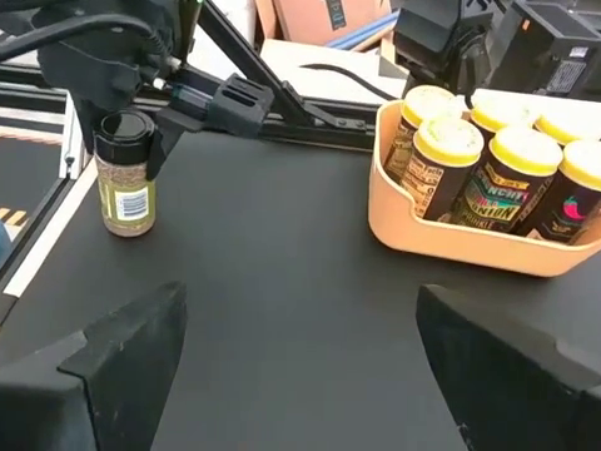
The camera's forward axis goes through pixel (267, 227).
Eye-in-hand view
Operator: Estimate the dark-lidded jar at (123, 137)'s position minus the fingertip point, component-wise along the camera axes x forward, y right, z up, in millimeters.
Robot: 180, -115, 83
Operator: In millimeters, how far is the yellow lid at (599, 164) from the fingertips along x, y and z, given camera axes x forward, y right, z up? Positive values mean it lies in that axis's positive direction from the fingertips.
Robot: 180, 227, 63
